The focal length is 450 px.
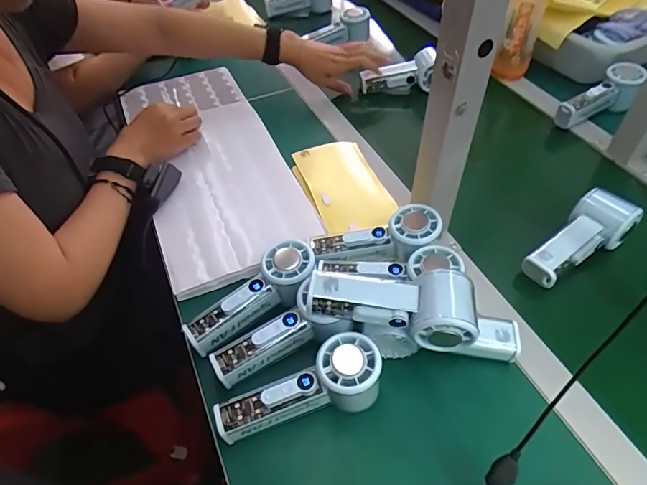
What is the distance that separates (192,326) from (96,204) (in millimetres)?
218

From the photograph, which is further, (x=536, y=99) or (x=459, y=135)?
(x=536, y=99)

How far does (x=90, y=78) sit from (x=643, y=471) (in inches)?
38.38

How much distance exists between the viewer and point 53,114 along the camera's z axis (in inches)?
23.73

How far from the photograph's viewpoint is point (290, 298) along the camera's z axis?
46.8cm

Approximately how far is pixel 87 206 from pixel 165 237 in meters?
0.098

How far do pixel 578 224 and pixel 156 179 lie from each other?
0.536 meters

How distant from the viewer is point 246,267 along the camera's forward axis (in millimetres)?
529

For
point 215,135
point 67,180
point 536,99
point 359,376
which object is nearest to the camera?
point 359,376

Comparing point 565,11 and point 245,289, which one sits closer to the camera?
point 245,289

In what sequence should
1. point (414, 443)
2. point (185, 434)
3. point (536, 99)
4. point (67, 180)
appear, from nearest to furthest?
1. point (414, 443)
2. point (67, 180)
3. point (536, 99)
4. point (185, 434)

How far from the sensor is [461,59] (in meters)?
0.387

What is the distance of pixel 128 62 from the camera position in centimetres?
79.4

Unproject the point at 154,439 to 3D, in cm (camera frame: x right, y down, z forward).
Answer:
(-38.3, 44.7, 102.0)

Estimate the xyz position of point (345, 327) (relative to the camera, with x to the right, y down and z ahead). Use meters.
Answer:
(0.021, 0.081, 0.430)

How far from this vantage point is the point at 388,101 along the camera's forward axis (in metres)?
0.847

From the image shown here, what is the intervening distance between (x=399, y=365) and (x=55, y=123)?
0.548 meters

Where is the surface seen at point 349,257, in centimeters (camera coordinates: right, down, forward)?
(3.0, 1.7, 51.5)

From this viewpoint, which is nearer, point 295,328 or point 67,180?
point 295,328

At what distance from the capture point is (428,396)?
447mm

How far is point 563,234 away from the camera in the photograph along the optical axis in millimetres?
538

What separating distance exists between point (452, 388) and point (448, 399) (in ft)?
0.037

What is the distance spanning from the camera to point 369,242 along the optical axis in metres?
0.510
